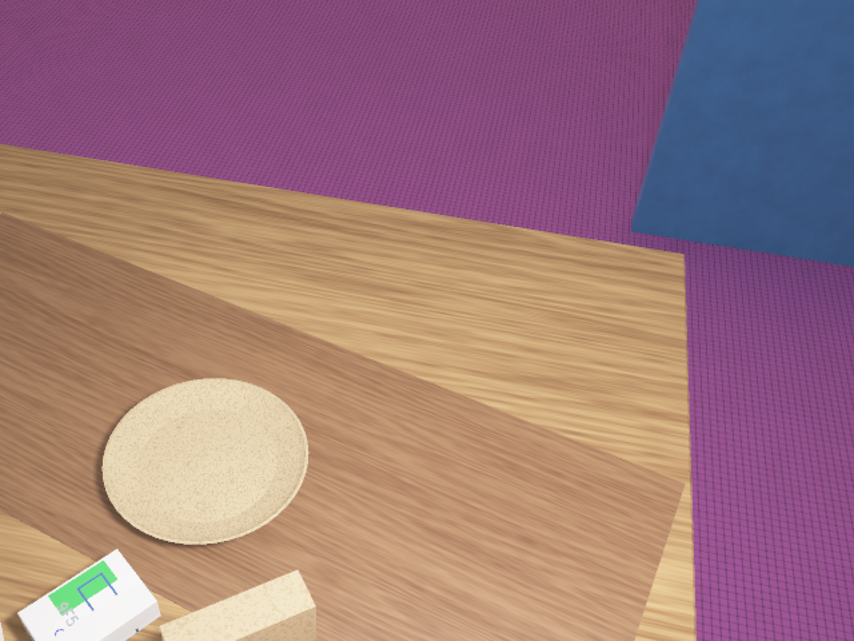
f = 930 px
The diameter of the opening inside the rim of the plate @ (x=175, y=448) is 152 millimeters.
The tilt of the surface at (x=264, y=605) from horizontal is 0 deg.
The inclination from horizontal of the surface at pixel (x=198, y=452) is 0 deg.
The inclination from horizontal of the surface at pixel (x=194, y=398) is 23 deg.
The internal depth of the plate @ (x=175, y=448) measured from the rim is 11 millimeters.
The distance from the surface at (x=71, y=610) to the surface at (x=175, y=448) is 157 millimeters.
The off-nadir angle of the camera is 46 deg.
